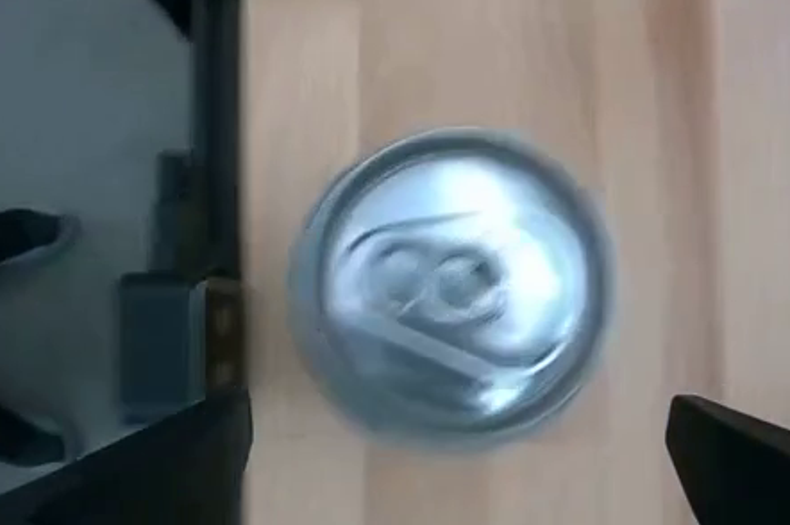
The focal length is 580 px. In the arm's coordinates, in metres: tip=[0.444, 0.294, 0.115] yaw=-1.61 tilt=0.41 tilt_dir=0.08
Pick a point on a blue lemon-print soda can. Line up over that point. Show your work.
Blue lemon-print soda can: pixel (449, 279)
Spot straight below the gripper: (467, 408)
Offset right in the image ≈ -0.004 m
Offset up in the image ≈ 0.023 m
Image right, in the arm's axes = (cos(yaw), sin(yaw)) = (cos(-1.61), sin(-1.61)) = (-0.039, -0.999)
Image up, in the arm's axes = (-sin(yaw), cos(yaw)) = (0.999, -0.039)
Move = offset right × image right + offset up × image up = -0.004 × (-0.039, -0.999) + 0.023 × (0.999, -0.039) = (0.023, 0.003) m
Target = tip + move = (0.444, 0.294) + (0.023, 0.003) = (0.467, 0.297) m
Distance to move = √(0.023² + 0.003²) = 0.023 m
Lined up already (within 0.02 m)? 0.023 ≥ 0.02, so no
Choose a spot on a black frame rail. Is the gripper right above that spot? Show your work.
Black frame rail: pixel (215, 199)
Spot straight below the gripper: (467, 408)
Offset right in the image ≈ -0.088 m
Offset up in the image ≈ 0.065 m
Image right, in the arm's axes = (cos(yaw), sin(yaw)) = (cos(-1.61), sin(-1.61)) = (-0.039, -0.999)
Image up, in the arm's axes = (-sin(yaw), cos(yaw)) = (0.999, -0.039)
Move = offset right × image right + offset up × image up = -0.088 × (-0.039, -0.999) + 0.065 × (0.999, -0.039) = (0.068, 0.085) m
Target = tip + move = (0.444, 0.294) + (0.068, 0.085) = (0.512, 0.379) m
Distance to move = √(0.068² + 0.085²) = 0.109 m
Lined up (within 0.02 m)? 0.109 ≥ 0.02, so no
